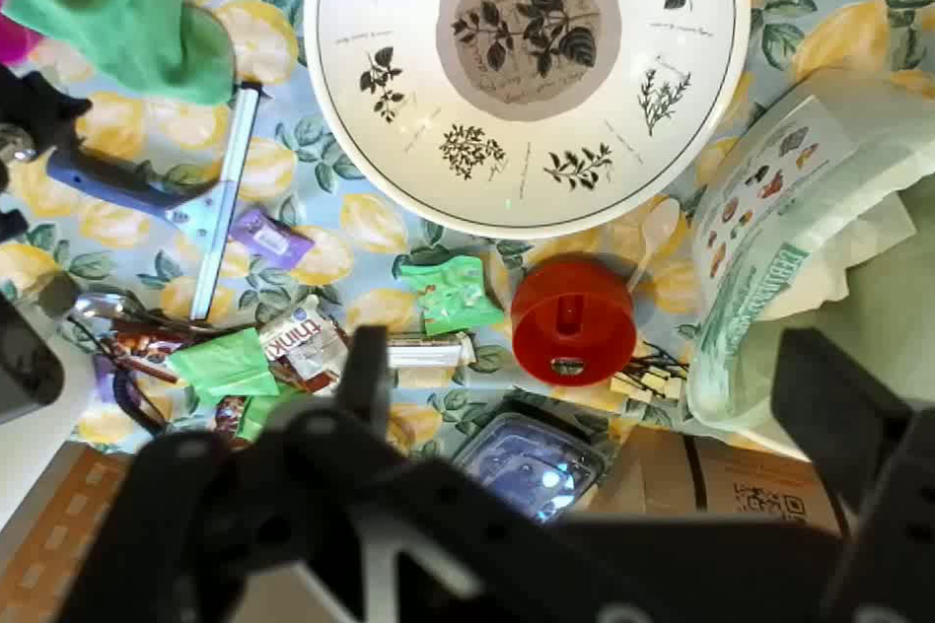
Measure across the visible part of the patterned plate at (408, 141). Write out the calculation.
Actual size ≈ 33.6 cm
Edge pixels: (312, 76), (741, 76)
Size in the image = 741 - 312 = 429 px
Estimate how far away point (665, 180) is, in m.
0.60
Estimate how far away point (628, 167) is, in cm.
62.6
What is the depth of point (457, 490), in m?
0.09
